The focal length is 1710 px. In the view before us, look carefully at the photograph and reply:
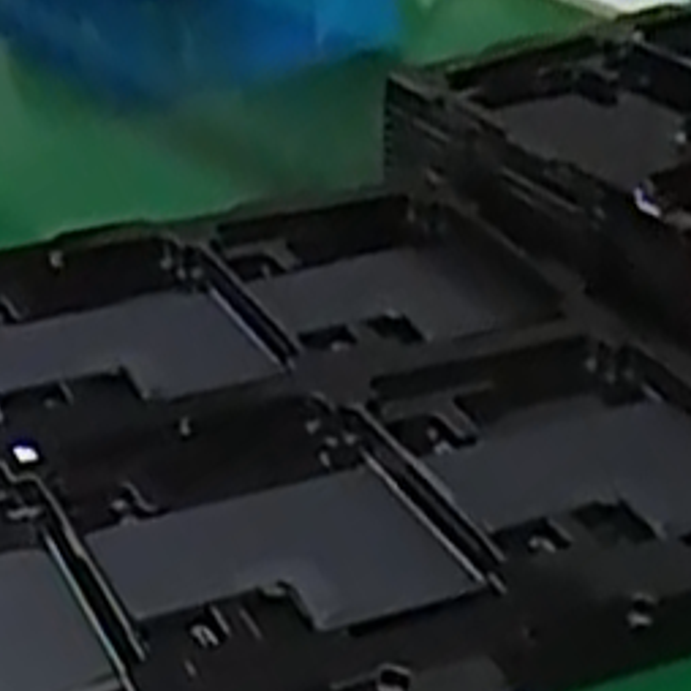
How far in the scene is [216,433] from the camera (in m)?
0.525

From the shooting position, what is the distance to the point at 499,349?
577mm

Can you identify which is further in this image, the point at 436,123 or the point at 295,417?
the point at 436,123

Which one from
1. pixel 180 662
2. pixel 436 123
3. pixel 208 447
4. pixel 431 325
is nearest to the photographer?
pixel 180 662

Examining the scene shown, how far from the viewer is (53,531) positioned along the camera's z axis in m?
0.479

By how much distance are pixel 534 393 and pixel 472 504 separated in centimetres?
8.0

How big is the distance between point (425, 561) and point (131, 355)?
0.506 ft

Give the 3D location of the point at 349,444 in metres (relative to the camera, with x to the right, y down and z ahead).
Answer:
(0.001, 0.031, 0.531)

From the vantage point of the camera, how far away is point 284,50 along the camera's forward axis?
1.163 m

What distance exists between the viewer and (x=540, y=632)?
0.433 meters

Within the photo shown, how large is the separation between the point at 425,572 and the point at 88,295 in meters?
0.215

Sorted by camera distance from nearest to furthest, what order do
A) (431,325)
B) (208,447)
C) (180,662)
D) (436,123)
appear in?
(180,662), (208,447), (431,325), (436,123)

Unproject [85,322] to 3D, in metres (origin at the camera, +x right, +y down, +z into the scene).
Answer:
(-0.092, -0.008, 0.602)

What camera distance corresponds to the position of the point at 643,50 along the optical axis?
2.596 feet

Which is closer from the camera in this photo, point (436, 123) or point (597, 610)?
point (597, 610)

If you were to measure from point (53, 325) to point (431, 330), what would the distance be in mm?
134

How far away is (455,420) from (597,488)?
58mm

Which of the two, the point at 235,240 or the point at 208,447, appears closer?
the point at 208,447

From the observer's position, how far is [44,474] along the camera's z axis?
496mm

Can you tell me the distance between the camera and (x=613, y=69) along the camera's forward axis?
77.7 cm

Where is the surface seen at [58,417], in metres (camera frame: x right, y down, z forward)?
(-0.091, 0.023, 0.537)

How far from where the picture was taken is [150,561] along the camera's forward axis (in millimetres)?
468

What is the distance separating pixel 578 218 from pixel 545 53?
0.156m
